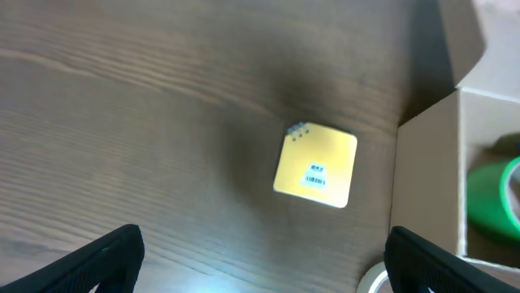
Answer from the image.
Is the fingertip distance to the white tape roll located at (373, 280) shorter than 40 centimetres?
Answer: yes
How far must the fingertips go to be at the green roll located at (496, 203) in cm? Reply in plain English.
Answer: Right now, the green roll located at (496, 203) is 26.5 centimetres from the gripper tips.
